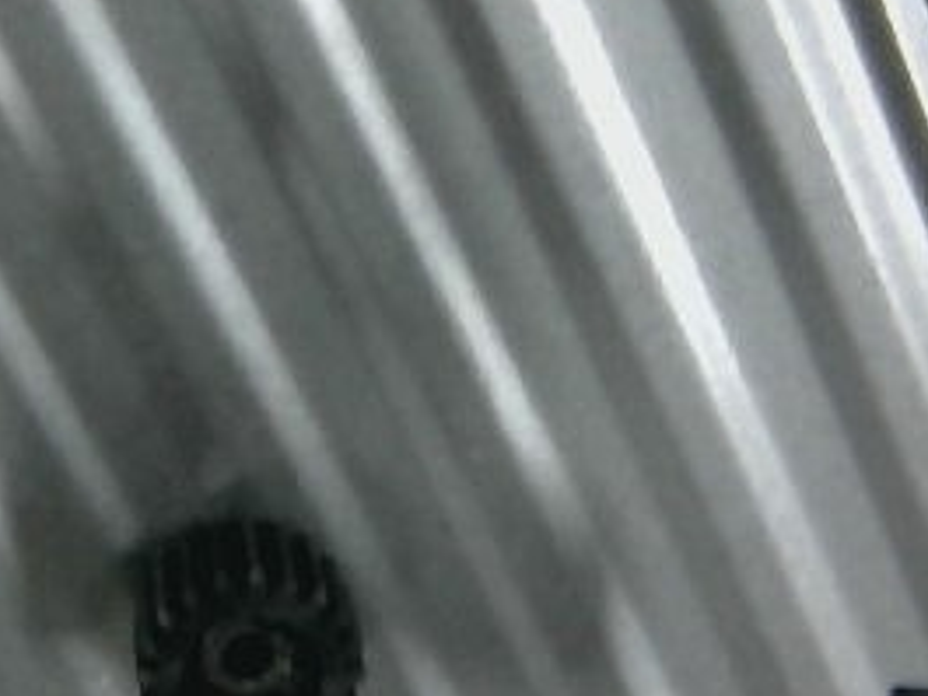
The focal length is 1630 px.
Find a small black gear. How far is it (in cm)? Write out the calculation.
Pixel: (250, 641)
Edge pixels: (138, 647), (358, 647)
Span in the image = 358 - 138 = 220 px
Real span ~ 2.1 cm
Depth = focal length * real span / span in the image = 1630 * 2.1 / 220 = 15.6 cm
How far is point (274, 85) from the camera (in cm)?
15.1
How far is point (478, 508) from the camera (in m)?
0.163
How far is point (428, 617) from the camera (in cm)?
16.5
